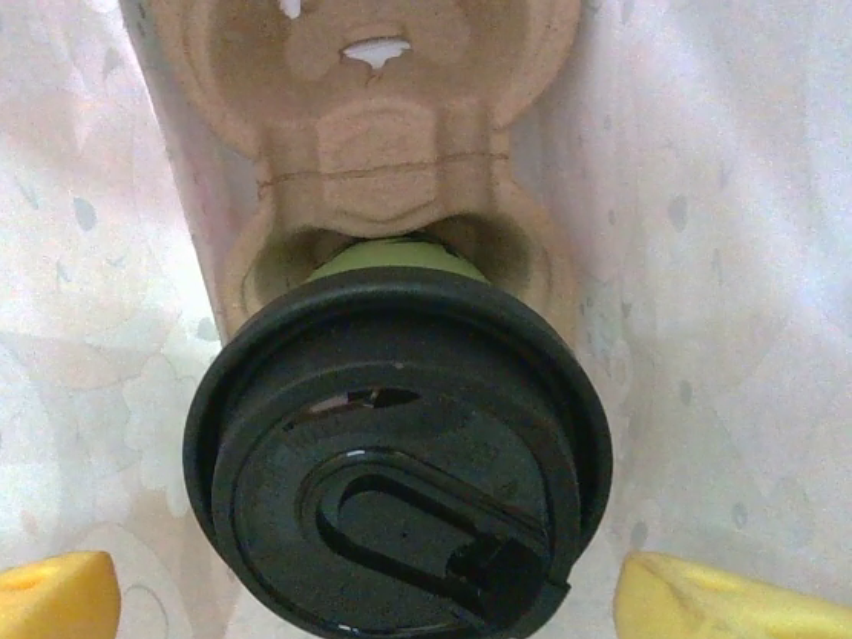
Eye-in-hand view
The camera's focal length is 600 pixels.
In the wrist camera view, aligning the jaws with the cardboard carrier located at column 377, row 138 takes a move of 3 millimetres to the right and 55 millimetres up.
In the wrist camera view, aligning the jaws with the black lid located at column 393, row 475 takes a move of 5 millimetres to the right and 7 millimetres up.
The axial distance from the jaws to the black lid located at column 393, row 475 is 19 millimetres.
